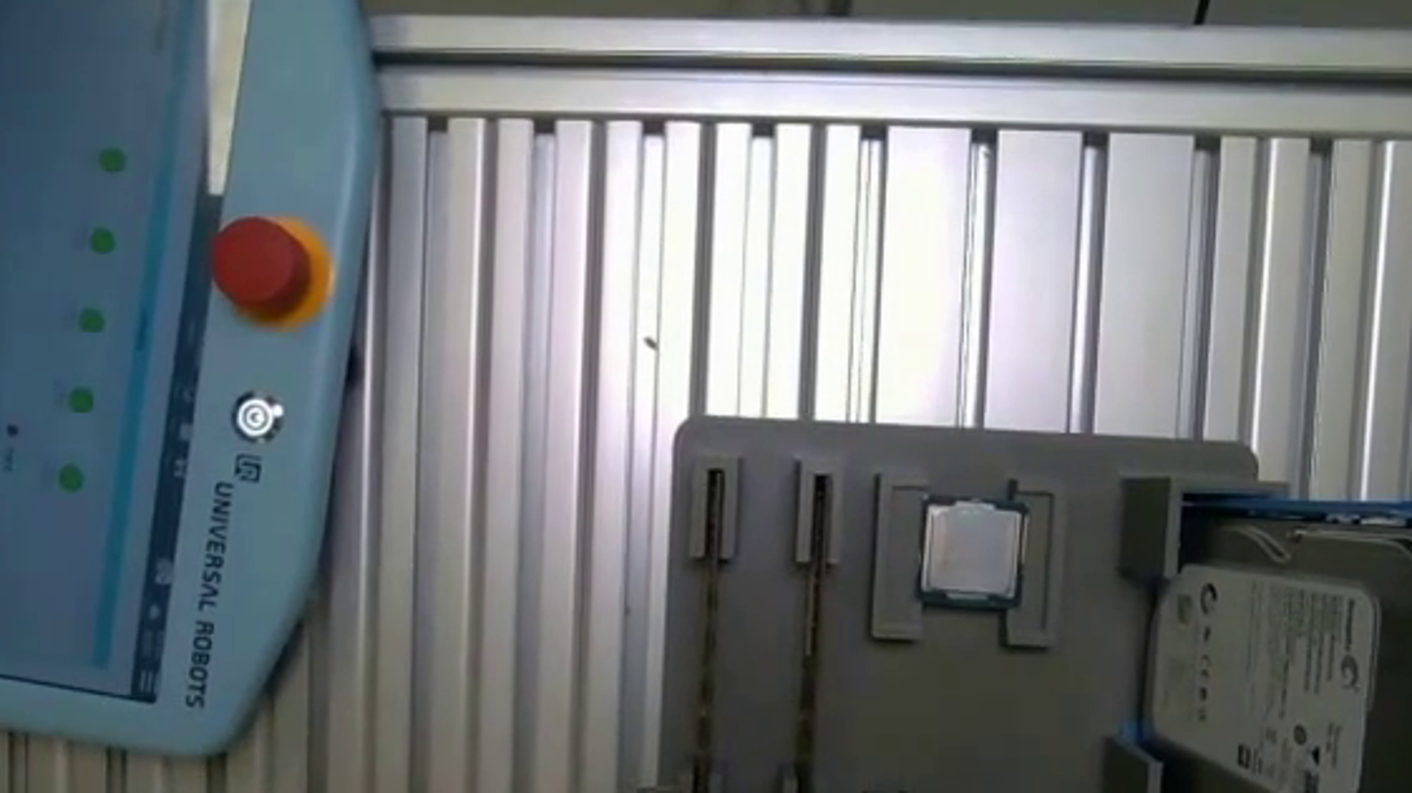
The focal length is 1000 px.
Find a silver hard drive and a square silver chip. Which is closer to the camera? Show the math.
Silver hard drive: pixel (1302, 683), depth ≈ 25.7 cm
Square silver chip: pixel (972, 550), depth ≈ 34.1 cm
Depths: 25.7 < 34.1
Closer to the camera: silver hard drive
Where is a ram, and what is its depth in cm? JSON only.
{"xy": [809, 660], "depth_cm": 35.2}
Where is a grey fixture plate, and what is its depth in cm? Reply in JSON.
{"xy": [1025, 736], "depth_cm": 35.3}
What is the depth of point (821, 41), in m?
0.349
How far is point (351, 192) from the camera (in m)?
0.329
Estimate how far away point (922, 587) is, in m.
0.344
